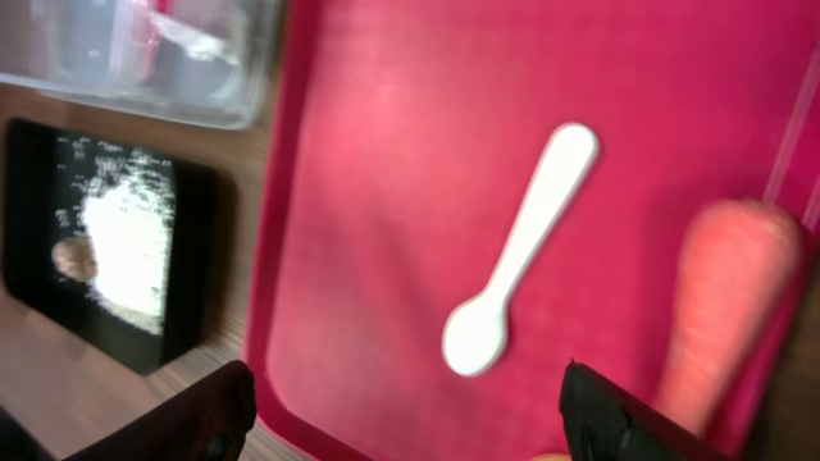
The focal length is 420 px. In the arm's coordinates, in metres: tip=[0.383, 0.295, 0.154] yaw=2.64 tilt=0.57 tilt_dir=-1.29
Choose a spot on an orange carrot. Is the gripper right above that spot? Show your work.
Orange carrot: at (741, 255)
Where the gripper would land: (519, 283)
Gap right in the picture ≈ 0.094 m
Gap up in the picture ≈ 0.023 m
Picture right, in the arm's axes = (cos(yaw), sin(yaw)) = (cos(2.64), sin(2.64)) = (-0.877, 0.481)
Picture up, in the arm's axes = (-sin(yaw), cos(yaw)) = (-0.481, -0.877)
Move = gap right * picture right + gap up * picture up = 0.094 * (-0.877, 0.481) + 0.023 * (-0.481, -0.877) = (-0.094, 0.025) m
Target = tip + move = (0.383, 0.295) + (-0.094, 0.025) = (0.289, 0.320) m
Distance to move = sqrt((-0.094)^2 + 0.025^2) = 0.097 m
Lined up (within 0.02 m)? 0.097 >= 0.02, so no
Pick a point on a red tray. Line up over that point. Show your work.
Red tray: at (433, 85)
Where the gripper would land: (519, 283)
Gap right in the picture ≈ -0.053 m
Gap up in the picture ≈ 0.118 m
Picture right, in the arm's axes = (cos(yaw), sin(yaw)) = (cos(2.64), sin(2.64)) = (-0.877, 0.481)
Picture up, in the arm's axes = (-sin(yaw), cos(yaw)) = (-0.481, -0.877)
Move = gap right * picture right + gap up * picture up = -0.053 * (-0.877, 0.481) + 0.118 * (-0.481, -0.877) = (-0.010, -0.129) m
Target = tip + move = (0.383, 0.295) + (-0.010, -0.129) = (0.373, 0.166) m
Distance to move = sqrt((-0.010)^2 + (-0.129)^2) = 0.129 m
Lined up already (within 0.02 m)? 0.129 >= 0.02, so no
